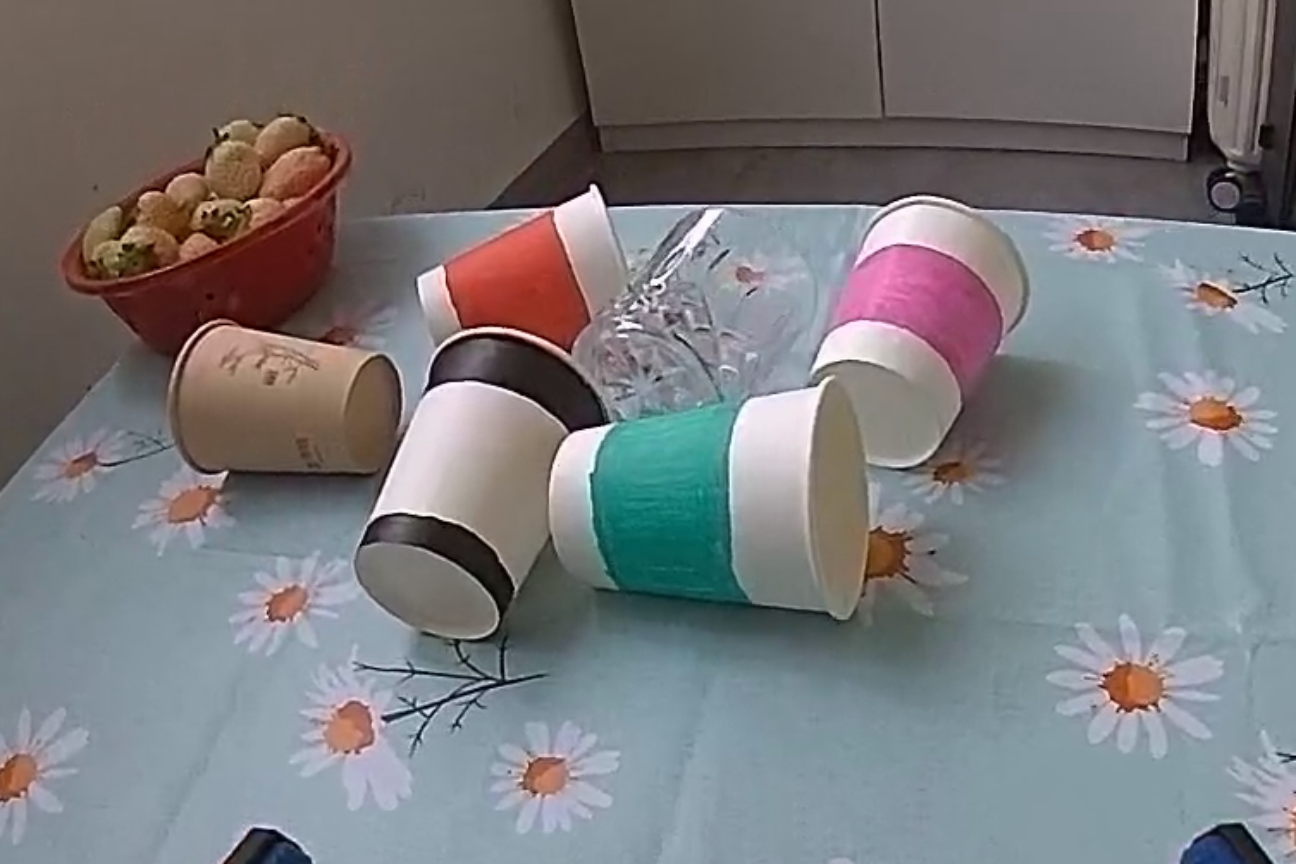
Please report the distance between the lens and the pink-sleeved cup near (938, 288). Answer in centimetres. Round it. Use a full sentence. The distance between the lens and the pink-sleeved cup near (938, 288) is 38 cm.
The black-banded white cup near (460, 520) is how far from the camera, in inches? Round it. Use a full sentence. In this image, the depth of the black-banded white cup near (460, 520) is roughly 13 in.
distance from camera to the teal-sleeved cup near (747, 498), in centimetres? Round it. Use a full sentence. In camera coordinates, the teal-sleeved cup near (747, 498) has a depth of 31 cm.
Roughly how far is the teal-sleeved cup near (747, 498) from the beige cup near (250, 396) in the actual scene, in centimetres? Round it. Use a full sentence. The direct distance between the teal-sleeved cup near (747, 498) and the beige cup near (250, 396) works out to 23 cm.
